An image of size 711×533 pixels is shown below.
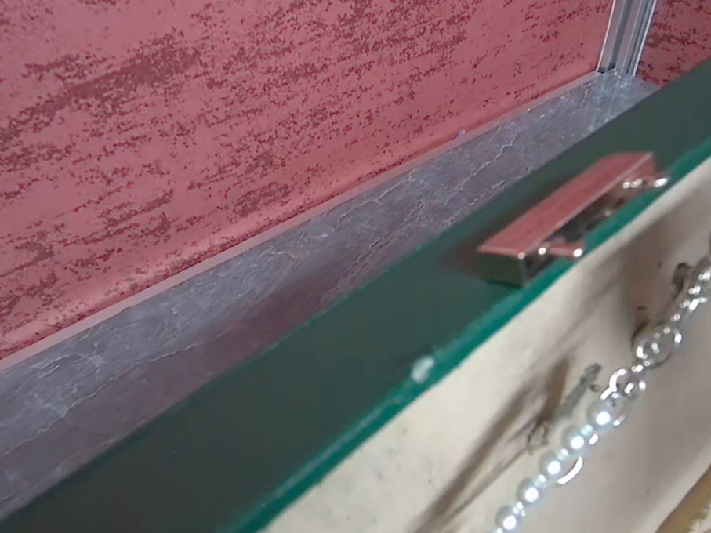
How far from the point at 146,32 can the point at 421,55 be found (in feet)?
0.76

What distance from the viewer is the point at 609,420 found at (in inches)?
4.18

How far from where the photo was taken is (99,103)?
33.9 cm

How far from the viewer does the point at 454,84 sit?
51.7 cm

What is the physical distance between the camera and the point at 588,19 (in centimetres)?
59.4

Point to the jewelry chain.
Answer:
(557, 465)

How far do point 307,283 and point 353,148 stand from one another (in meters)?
0.15

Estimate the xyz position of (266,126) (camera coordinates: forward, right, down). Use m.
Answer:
(0.417, -0.066, -0.097)

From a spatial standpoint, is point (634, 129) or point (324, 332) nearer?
point (324, 332)

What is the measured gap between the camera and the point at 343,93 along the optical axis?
0.45 m

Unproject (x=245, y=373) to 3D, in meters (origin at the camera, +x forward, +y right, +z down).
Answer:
(0.070, -0.014, 0.013)

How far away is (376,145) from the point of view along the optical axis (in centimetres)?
49.7

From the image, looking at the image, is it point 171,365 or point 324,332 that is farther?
point 171,365

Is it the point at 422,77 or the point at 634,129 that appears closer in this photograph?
the point at 634,129

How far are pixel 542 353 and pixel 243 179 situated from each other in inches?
14.02

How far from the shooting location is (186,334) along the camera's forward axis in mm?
353

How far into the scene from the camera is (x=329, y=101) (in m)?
0.44

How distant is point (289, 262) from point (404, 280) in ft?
1.07
